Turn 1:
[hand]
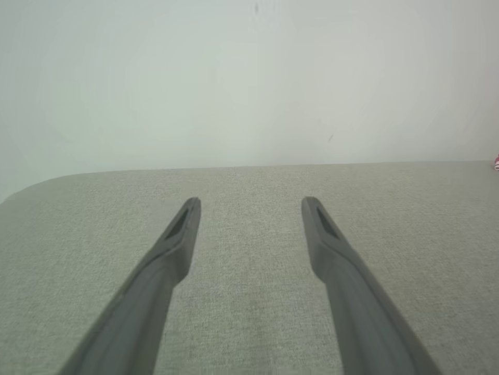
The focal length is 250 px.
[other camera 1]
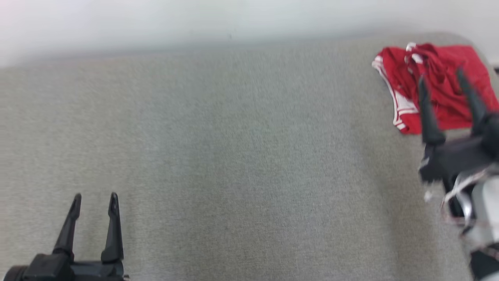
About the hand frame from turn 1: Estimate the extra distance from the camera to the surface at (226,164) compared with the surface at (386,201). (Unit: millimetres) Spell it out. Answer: Two hundred seventy-seven millimetres
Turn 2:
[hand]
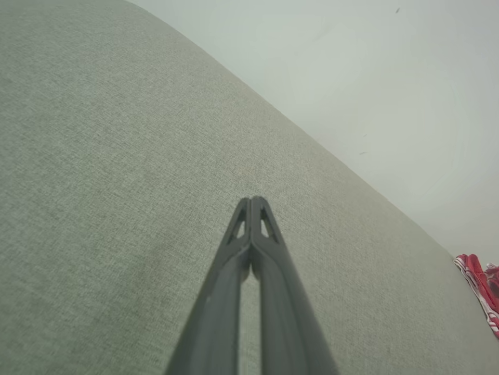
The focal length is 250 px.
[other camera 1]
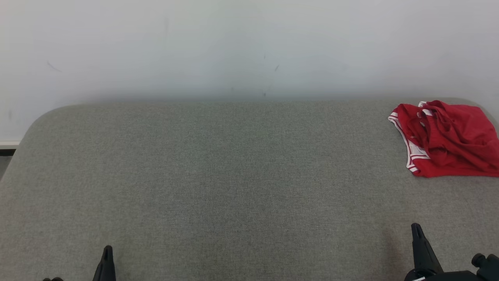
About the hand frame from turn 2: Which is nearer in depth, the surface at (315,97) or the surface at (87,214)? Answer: The surface at (87,214)
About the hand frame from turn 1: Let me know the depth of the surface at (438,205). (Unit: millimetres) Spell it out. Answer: Three hundred eighteen millimetres
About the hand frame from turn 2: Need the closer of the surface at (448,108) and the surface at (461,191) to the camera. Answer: The surface at (448,108)
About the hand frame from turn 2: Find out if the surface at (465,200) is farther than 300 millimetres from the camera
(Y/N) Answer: Y
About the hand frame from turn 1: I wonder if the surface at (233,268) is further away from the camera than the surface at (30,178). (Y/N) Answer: N
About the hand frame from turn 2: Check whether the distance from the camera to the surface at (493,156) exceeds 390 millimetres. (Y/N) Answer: Y
